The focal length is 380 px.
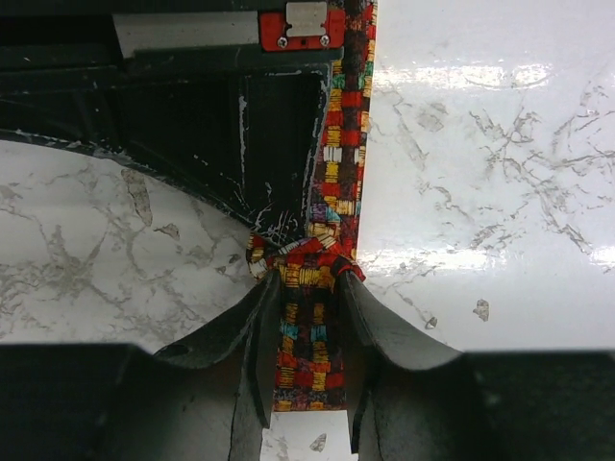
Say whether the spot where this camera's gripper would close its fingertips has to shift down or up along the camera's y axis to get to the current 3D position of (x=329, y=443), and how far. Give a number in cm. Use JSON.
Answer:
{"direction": "down", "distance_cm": 8.8}

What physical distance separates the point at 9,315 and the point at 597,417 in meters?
0.22

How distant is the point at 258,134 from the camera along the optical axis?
0.365ft

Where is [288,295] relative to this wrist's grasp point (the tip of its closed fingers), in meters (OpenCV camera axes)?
(-0.008, 0.007, 0.004)

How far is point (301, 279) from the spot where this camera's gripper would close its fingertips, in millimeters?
5

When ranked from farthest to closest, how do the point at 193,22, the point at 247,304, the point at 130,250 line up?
the point at 130,250 > the point at 247,304 > the point at 193,22

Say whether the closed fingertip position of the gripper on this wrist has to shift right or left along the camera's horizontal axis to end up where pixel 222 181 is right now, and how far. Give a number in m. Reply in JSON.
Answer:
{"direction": "left", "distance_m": 0.027}

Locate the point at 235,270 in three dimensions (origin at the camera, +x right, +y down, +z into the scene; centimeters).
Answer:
(-3.6, 1.8, 17.4)

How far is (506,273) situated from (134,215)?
174 millimetres

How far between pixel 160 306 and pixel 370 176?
11.4 centimetres

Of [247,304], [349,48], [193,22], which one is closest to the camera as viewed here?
[193,22]

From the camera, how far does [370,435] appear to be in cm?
6.8

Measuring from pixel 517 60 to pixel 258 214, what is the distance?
0.428 ft

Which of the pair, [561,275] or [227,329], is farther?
[561,275]

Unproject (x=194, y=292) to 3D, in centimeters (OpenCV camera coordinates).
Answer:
(-5.5, 2.8, 17.5)

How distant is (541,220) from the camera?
17.3 centimetres

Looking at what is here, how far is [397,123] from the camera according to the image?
0.17 meters

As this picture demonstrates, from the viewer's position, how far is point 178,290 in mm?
175

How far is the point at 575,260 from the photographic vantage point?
0.18m

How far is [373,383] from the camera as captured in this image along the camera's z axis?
6.4cm

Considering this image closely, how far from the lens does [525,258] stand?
17.5cm

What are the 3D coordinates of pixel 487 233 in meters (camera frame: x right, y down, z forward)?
(0.080, 0.001, 0.173)

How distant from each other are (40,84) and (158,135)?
32 millimetres

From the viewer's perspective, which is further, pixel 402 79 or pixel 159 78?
pixel 402 79

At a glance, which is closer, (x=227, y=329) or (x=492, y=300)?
(x=227, y=329)

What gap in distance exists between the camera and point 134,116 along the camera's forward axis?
0.10 meters

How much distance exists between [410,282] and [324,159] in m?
0.07
